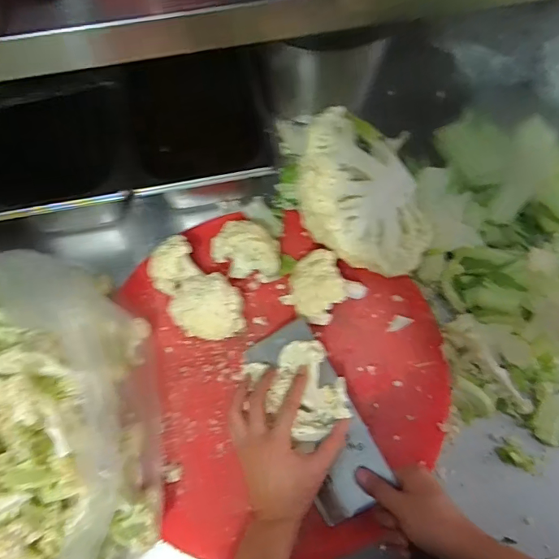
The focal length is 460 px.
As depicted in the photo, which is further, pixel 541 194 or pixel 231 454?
pixel 541 194

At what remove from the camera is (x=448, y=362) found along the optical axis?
550 millimetres

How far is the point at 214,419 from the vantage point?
0.520 m

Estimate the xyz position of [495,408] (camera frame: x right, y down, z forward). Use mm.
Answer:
(252, 150, 542)

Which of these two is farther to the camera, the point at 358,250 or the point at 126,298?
the point at 126,298

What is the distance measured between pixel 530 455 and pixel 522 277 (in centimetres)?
20.5

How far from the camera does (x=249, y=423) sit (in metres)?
0.472

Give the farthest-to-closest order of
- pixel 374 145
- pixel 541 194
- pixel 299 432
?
pixel 541 194, pixel 374 145, pixel 299 432

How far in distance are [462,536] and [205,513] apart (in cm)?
25.5

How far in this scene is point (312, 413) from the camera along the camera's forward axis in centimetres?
49.3

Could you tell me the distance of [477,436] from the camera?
53.6 centimetres

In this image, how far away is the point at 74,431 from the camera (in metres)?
0.441

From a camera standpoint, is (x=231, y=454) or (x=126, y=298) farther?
(x=126, y=298)

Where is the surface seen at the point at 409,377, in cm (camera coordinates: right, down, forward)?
(15.1, 11.4, 54.0)

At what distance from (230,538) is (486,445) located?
30.4cm

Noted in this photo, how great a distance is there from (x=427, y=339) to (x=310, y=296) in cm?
16.2

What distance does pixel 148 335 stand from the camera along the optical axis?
1.734 ft

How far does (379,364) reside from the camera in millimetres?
545

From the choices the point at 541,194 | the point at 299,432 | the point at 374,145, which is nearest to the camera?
the point at 299,432

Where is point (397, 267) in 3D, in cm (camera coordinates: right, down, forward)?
(13.1, -1.3, 51.3)

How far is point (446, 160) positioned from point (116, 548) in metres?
0.598

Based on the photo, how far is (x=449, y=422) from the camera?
1.752 feet

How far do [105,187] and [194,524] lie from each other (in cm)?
38.6
